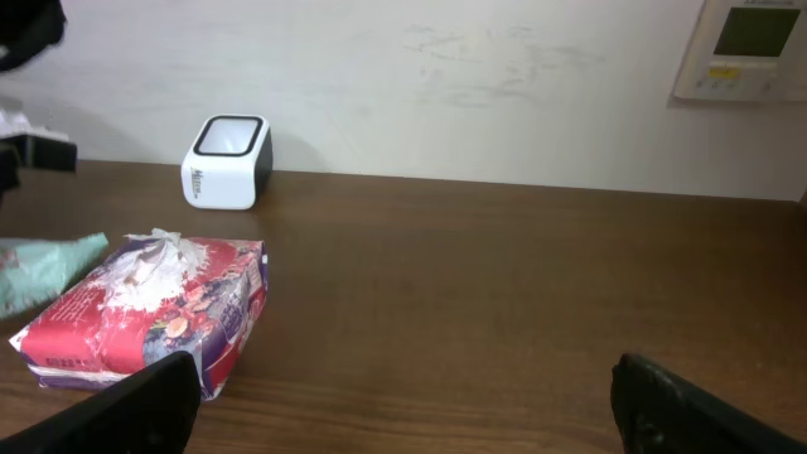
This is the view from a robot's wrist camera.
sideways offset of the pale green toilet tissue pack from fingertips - 28.7 cm left.
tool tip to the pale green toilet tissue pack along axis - 20.8 cm.
